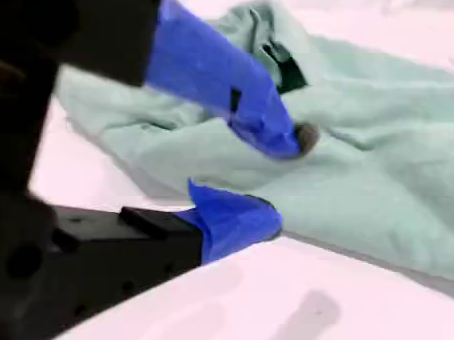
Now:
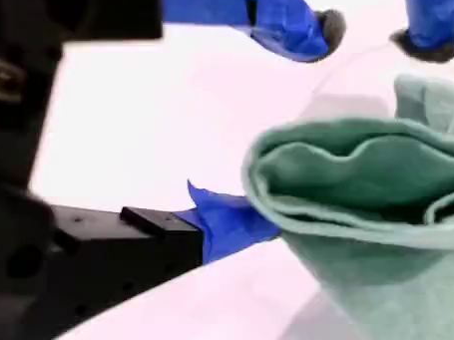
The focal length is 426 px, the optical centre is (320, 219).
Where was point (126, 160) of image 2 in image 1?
out of view
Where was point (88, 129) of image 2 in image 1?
out of view
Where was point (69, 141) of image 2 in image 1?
out of view
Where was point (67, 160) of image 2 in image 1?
out of view
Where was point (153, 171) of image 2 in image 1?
out of view
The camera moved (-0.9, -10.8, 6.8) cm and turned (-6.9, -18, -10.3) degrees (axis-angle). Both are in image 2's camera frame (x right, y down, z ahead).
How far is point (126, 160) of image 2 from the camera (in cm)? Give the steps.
Match in image 1: out of view, so can't triangulate
Depth: about 33.6 cm
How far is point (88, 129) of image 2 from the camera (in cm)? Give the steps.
Match in image 1: out of view, so can't triangulate
Depth: about 38.8 cm
